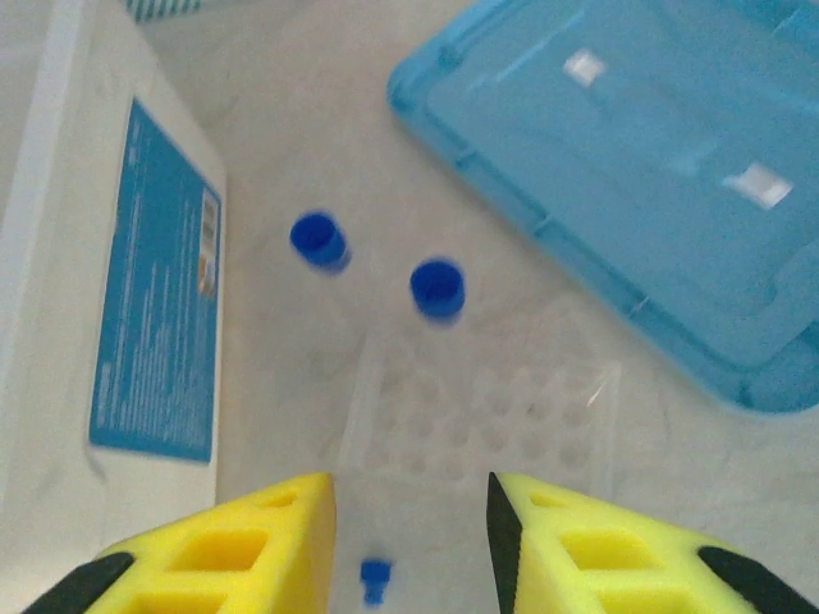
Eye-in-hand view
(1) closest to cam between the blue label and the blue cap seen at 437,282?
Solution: The blue cap.
